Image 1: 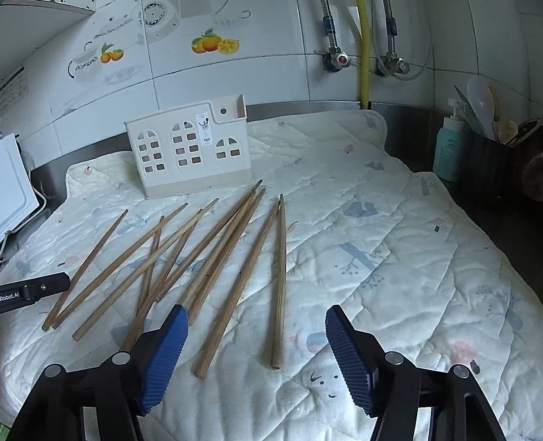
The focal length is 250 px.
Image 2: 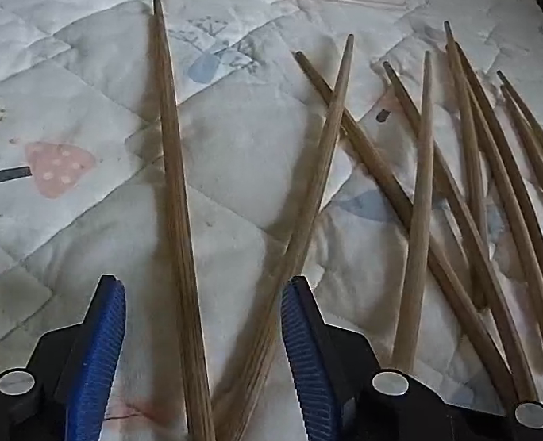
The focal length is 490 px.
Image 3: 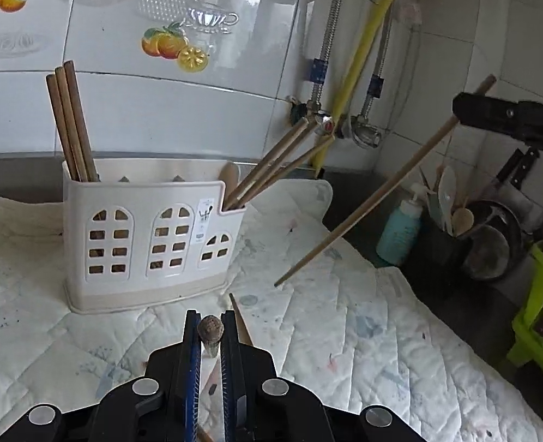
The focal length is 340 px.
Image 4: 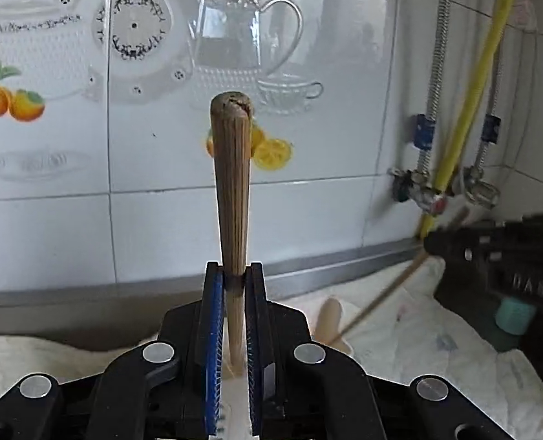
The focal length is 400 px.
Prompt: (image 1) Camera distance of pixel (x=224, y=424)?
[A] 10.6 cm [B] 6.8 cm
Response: A

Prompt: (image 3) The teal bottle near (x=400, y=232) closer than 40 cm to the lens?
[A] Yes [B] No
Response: B

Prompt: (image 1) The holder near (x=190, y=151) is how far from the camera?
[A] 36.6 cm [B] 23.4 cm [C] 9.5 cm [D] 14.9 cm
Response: A

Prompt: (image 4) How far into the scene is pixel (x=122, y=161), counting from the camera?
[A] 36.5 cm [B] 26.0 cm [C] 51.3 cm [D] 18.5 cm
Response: A

